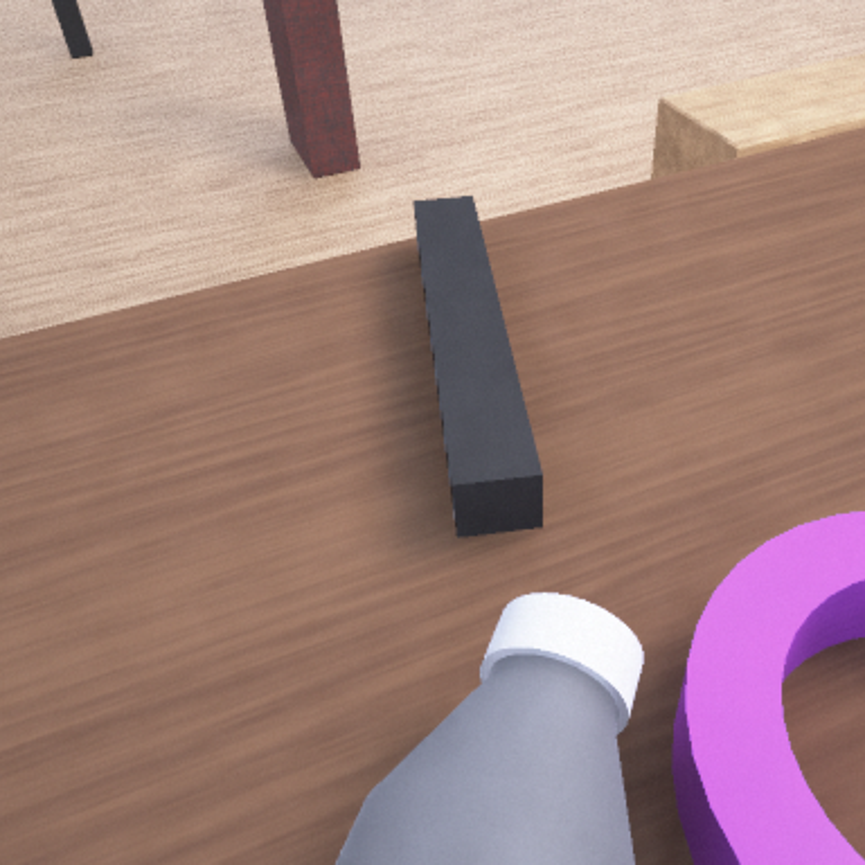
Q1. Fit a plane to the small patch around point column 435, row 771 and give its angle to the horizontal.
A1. 34 deg

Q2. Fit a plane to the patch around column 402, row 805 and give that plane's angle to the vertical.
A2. 56 deg

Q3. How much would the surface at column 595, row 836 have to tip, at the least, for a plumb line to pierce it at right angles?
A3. 45 deg

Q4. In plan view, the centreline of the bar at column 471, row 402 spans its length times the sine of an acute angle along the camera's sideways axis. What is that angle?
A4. 1 deg

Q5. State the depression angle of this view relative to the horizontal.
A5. 42 deg

